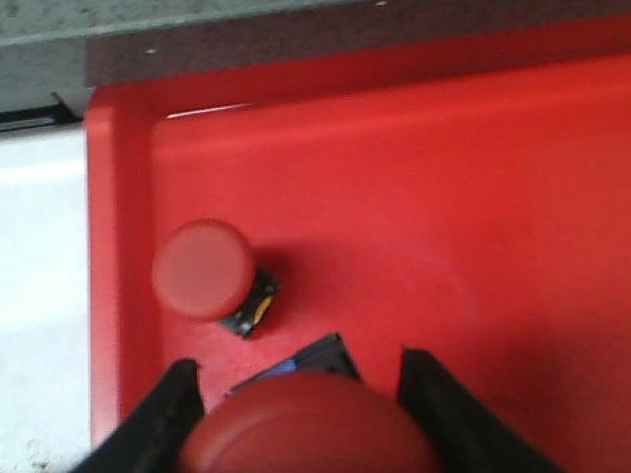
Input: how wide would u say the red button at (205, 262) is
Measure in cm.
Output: 3.8
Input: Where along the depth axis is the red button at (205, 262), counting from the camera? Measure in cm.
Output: 25.0
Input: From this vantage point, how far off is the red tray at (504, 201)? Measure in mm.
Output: 322
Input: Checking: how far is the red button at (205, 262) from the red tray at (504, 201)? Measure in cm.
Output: 15.5
